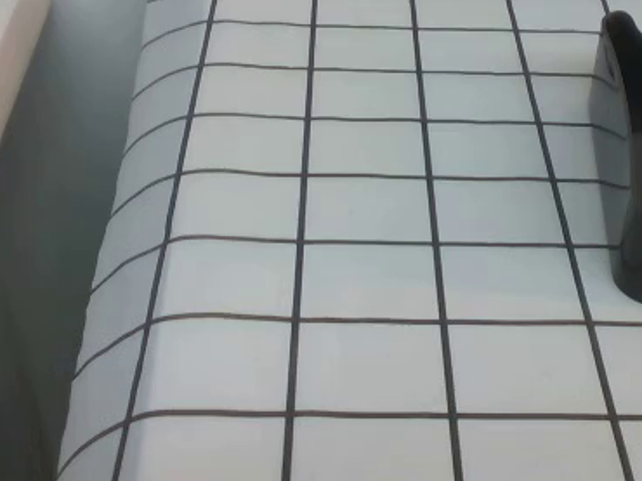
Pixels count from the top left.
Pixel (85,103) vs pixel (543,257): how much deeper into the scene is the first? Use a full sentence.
The difference in camera distance, pixel (85,103) minus pixel (543,257), is 26.9 centimetres.
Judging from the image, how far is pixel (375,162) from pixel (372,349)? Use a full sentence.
The actual distance between pixel (375,162) and pixel (372,349) is close to 10.7 centimetres.
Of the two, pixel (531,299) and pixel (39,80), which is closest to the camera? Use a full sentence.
Out of pixel (531,299) and pixel (39,80), closest to the camera is pixel (531,299).
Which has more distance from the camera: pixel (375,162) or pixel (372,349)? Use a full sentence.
Of pixel (372,349) and pixel (375,162), the camera is farther from pixel (375,162).
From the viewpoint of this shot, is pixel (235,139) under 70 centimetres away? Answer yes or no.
Yes
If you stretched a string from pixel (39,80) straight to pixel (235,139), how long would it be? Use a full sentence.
A straight line from pixel (39,80) to pixel (235,139) would be 24.8 centimetres long.
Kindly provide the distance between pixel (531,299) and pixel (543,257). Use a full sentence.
A string stretched from pixel (531,299) to pixel (543,257) would measure 2.4 centimetres.
